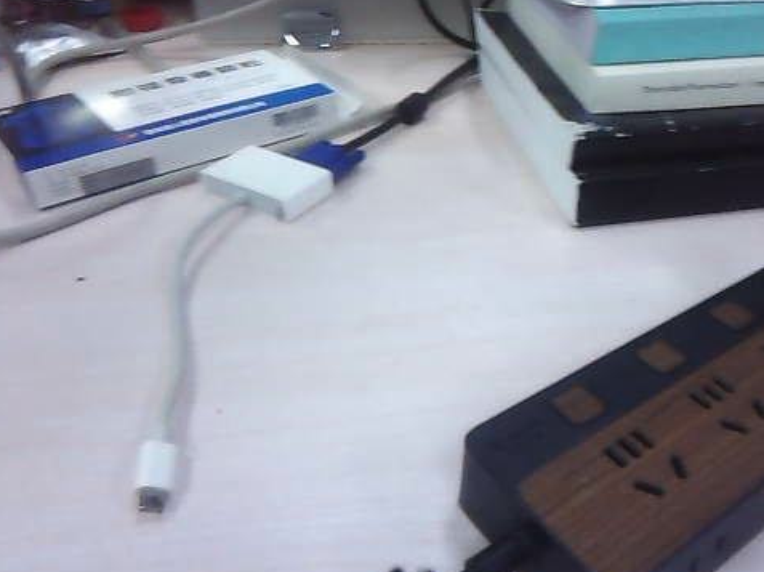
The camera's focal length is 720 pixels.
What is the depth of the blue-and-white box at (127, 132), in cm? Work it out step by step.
Physical span ≈ 18.1 cm
Edges: (14, 160), (326, 84)
Span in pixels = √((326 − 14)² + (160 − 84)²) = 321 px
Distance = focal length × physical span / span in pixels = 720 × 18.1 / 321 = 40.6 cm
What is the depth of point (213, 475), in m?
0.254
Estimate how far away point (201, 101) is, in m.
0.442
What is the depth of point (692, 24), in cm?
38.7
